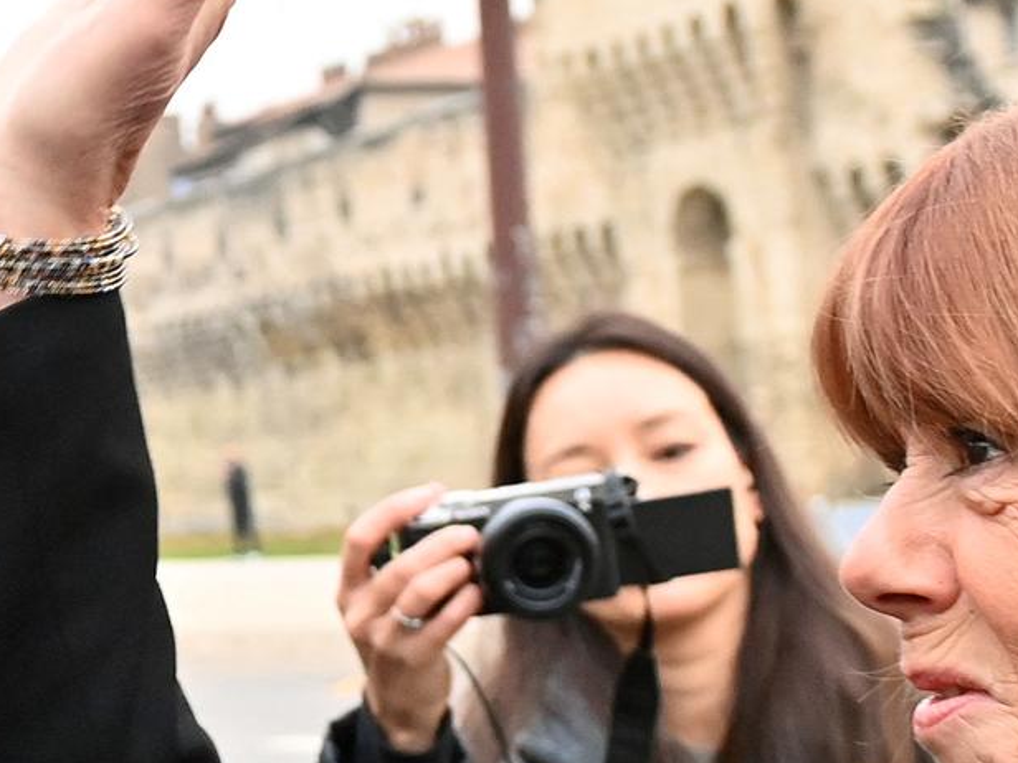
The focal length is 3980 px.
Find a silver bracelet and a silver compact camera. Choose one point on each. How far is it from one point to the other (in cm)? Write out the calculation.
Silver bracelet: at (2, 253), depth ≈ 117.8 cm
Silver compact camera: at (580, 539), depth ≈ 185.4 cm
Difference across the image ≈ 14.4 cm
Depth difference = 185.4 − 117.8 = 67.6 cm
Straight-line distance = √(difference across the image² + depth difference²) = √(14.4² + 67.6²) = 69.1 cm
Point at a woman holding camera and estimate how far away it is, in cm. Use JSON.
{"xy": [564, 672], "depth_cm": 206.7}
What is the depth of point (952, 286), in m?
1.256
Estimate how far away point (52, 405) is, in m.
1.182
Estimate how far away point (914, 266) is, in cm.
127.0
